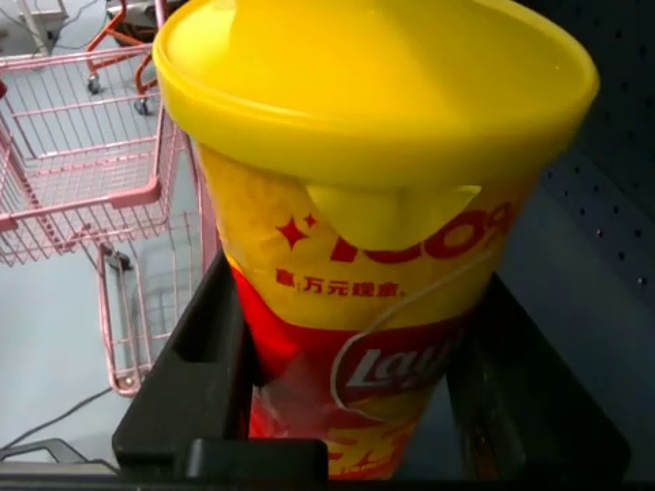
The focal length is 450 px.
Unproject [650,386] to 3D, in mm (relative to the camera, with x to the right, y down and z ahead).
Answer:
(205, 90, 294)

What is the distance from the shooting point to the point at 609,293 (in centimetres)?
34.2

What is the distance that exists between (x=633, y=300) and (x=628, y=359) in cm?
5.3

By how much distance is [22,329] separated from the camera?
1.319 metres

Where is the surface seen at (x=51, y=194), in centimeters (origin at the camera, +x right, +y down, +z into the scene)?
(-66.3, -12.3, 104.8)

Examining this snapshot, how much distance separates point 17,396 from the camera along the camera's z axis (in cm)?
117.8

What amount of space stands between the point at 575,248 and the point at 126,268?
1.371 m

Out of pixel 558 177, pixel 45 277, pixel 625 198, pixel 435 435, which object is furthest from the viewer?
pixel 45 277

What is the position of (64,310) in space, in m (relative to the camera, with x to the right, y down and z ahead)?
(-0.811, 0.201, 1.350)

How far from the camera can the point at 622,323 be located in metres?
0.325

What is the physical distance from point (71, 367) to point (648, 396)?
1.325 metres

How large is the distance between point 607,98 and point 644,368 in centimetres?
18.8

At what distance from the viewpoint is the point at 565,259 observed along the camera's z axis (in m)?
0.362

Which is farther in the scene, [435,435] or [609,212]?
[609,212]

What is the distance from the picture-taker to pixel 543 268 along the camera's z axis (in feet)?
1.166

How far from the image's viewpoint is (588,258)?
36.5cm

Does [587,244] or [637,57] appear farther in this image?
[587,244]

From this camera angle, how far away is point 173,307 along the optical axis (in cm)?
134.4

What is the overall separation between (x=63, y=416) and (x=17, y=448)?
8.60 inches

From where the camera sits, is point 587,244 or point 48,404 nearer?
point 587,244

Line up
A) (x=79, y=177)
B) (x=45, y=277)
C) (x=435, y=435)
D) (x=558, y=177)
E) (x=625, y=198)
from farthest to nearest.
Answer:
(x=45, y=277) > (x=79, y=177) > (x=558, y=177) > (x=625, y=198) > (x=435, y=435)

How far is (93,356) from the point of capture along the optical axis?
1.234 meters

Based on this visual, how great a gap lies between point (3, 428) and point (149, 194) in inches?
34.73
